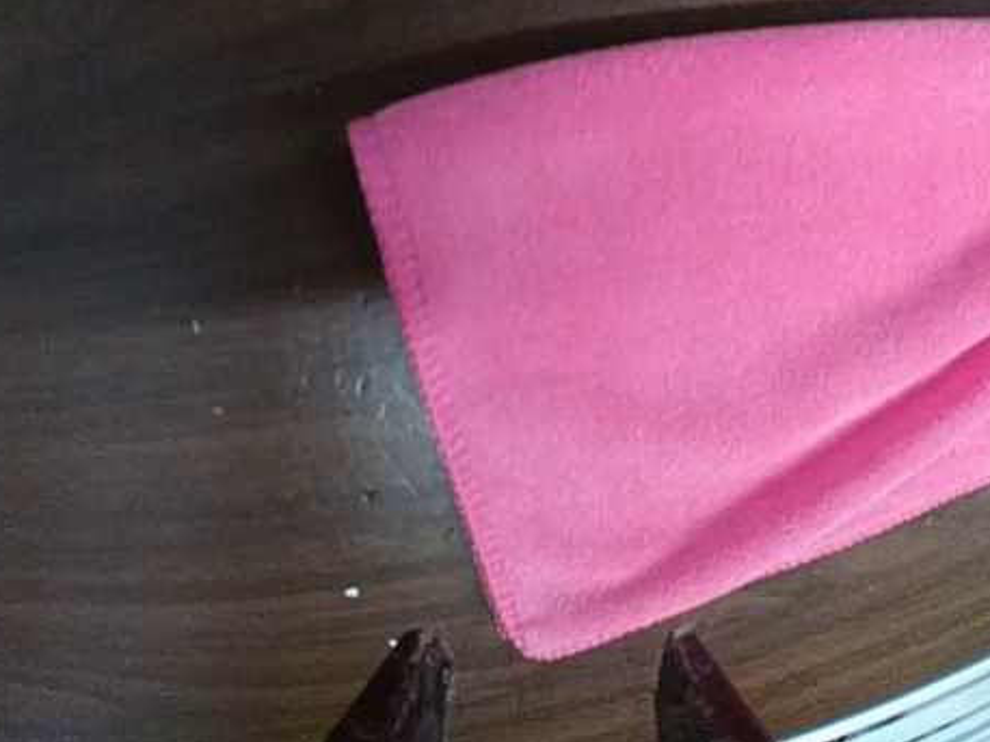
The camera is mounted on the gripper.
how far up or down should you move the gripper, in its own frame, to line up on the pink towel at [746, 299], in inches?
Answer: up: 0.8 in
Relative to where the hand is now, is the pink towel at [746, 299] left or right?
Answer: right
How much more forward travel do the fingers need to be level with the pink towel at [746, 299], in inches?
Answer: approx. 3.1 in
